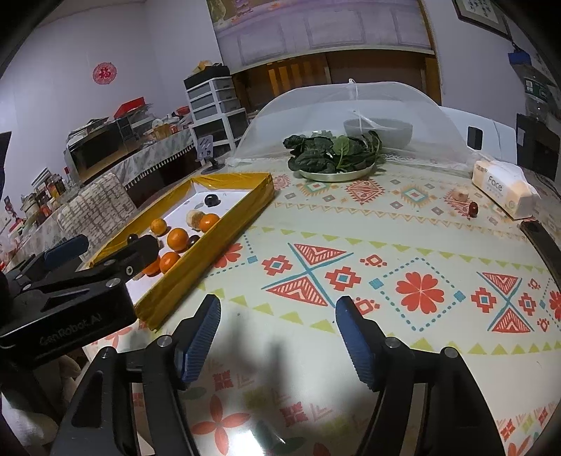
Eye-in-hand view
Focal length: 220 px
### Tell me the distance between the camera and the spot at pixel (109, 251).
32 cm.

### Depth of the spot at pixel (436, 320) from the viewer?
15 cm.

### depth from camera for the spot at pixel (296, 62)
121 cm.

